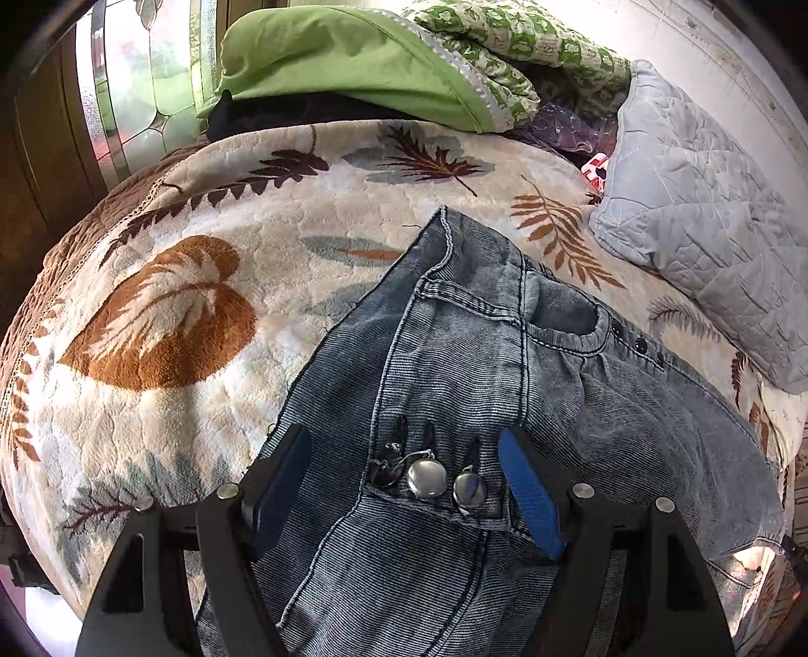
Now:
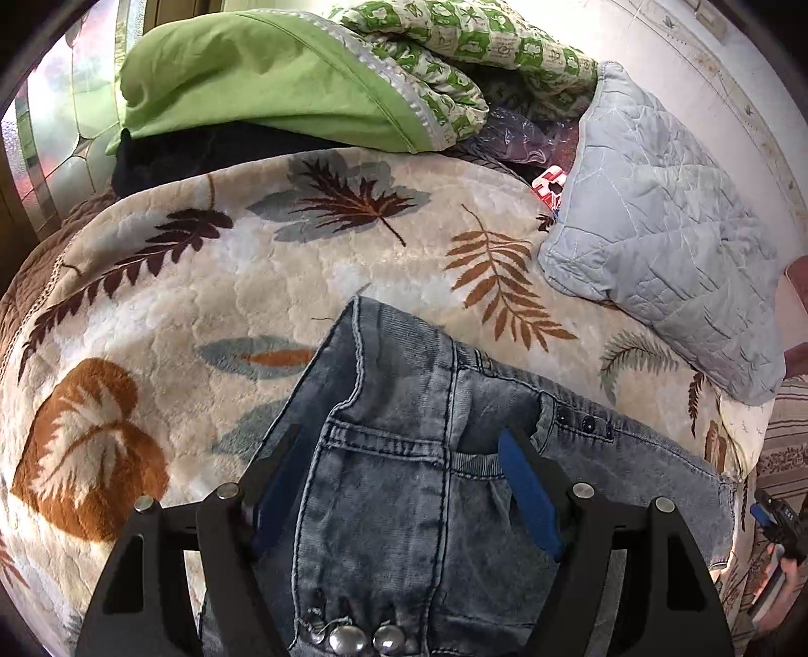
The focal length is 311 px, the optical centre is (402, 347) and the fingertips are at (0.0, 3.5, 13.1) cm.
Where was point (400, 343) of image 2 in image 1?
[478, 244]
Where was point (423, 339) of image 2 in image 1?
[497, 243]
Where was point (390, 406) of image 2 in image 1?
[472, 284]
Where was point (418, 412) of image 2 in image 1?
[496, 289]
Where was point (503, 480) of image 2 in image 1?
[571, 355]
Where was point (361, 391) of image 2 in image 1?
[451, 258]
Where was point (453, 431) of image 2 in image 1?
[526, 308]
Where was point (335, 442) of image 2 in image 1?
[428, 293]
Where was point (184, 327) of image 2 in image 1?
[289, 222]
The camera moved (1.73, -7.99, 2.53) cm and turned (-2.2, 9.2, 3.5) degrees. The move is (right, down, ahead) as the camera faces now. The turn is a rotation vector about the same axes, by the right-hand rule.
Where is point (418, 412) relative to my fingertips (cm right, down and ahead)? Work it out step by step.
Same point in image 1: (496, 289)
Lens distortion: small
With the camera's turn undone = (496, 289) rotated by (2.2, -9.2, -3.5) degrees = (440, 275)
Disparity in y = 275 − 412 = -137 px
Pixels from centre = 275 − 347 = -72 px
Depth = (focal length × move down − pixels from centre × move ahead) / disparity = (311 × (-7.99) − (-72) × 2.53) / (-137) = (-2484.89 − (-182.16)) / (-137) = -2302.73 / (-137) = 16.8 cm
Right of the camera = (x − centre x) × depth / focal length = (418 − 402) × 16.8 / 311 = 0.9 cm
Down from the camera = (y − centre y) × depth / focal length = (412 − 347) × 16.8 / 311 = 3.5 cm
Offset = (right, down, depth) − fingertips = (0.9, 3.5, 16.8) − (0.0, 3.5, 13.1) = (0.9, 0.0, 3.7) cm
Between the fingers? no
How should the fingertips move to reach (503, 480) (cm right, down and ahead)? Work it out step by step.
Same point in image 1: (571, 355)
Lens distortion: too large to triangulate
Estimated depth ≈ 15.0 cm
Right of the camera ≈ 5.4 cm
Down from the camera ≈ 7.2 cm
Offset = (right, down, depth) − fingertips = (5.4, 7.2, 15.0) − (0.0, 3.5, 13.1) = (5.4, 3.7, 1.9) cm
Between the fingers? no
